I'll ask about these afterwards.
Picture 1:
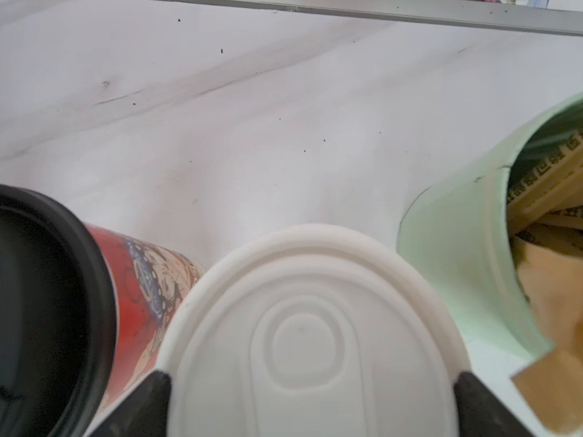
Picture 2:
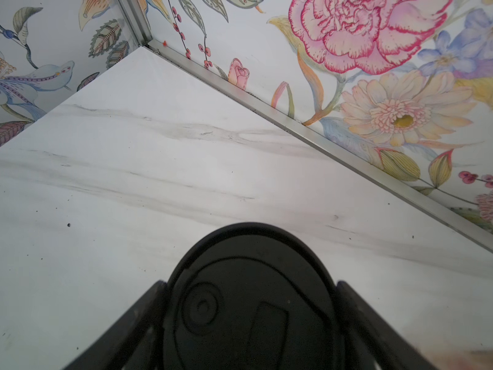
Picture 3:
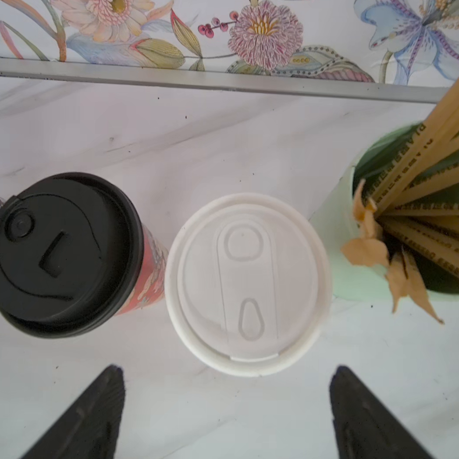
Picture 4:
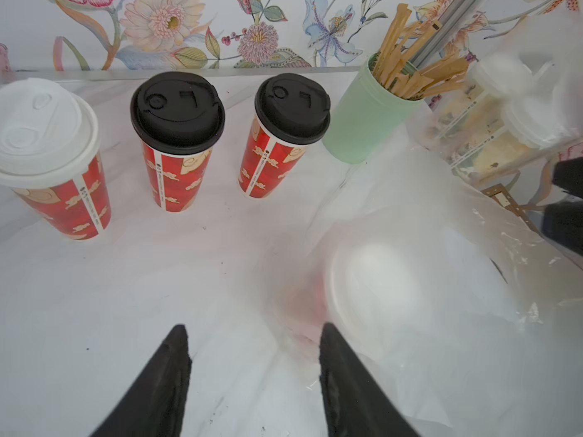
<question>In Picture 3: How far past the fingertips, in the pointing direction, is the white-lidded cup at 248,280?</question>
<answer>Roughly 5.4cm.</answer>
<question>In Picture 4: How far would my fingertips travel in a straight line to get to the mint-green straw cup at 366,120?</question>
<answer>Something like 40.6cm.</answer>
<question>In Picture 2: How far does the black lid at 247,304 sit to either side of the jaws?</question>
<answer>That's 0.1cm left.</answer>
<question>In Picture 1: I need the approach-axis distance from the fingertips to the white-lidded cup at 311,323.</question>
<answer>0.6cm or so.</answer>
